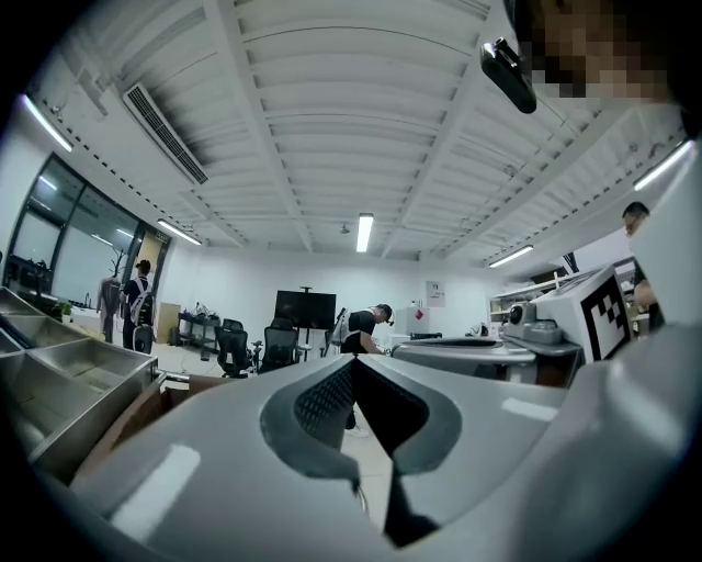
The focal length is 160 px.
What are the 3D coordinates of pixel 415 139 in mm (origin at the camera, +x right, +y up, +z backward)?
(677, 1421, -1520)

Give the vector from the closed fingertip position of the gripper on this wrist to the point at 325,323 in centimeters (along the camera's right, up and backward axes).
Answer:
(-56.5, -101.7, -292.3)

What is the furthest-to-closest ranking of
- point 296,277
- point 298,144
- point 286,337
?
point 296,277 > point 286,337 > point 298,144

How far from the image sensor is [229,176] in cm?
190.8

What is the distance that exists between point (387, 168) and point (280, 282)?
2.965 m

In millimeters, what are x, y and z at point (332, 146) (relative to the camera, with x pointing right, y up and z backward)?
(-247, 1384, -1646)

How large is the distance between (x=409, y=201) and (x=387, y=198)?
34.0cm

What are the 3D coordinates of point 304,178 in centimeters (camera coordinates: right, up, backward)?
(-68.4, 121.4, -205.5)

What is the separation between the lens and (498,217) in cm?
231.7

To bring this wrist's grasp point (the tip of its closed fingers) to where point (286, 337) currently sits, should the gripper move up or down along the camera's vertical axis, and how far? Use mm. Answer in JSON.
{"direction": "down", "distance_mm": 1011}

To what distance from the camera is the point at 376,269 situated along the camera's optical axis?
3.678m

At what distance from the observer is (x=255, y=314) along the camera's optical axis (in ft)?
10.099

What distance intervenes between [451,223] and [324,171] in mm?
2412

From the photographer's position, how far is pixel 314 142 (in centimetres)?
158.5

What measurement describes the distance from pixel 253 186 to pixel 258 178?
0.602 feet

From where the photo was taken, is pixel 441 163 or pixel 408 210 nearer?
pixel 441 163

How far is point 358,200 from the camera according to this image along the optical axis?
2436 millimetres

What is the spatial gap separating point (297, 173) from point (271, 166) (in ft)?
1.199

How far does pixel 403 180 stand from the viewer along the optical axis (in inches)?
81.59

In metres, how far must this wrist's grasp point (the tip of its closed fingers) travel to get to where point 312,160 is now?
2.249

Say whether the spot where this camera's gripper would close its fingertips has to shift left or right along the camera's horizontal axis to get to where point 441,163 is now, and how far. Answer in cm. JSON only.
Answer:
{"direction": "right", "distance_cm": 104.6}

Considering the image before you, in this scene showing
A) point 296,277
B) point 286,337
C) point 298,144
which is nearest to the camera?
point 298,144

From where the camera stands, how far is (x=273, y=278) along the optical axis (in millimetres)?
3400

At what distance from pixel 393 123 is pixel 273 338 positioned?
10.401 ft

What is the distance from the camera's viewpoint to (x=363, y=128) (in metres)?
1.448

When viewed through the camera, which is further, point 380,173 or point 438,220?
point 438,220
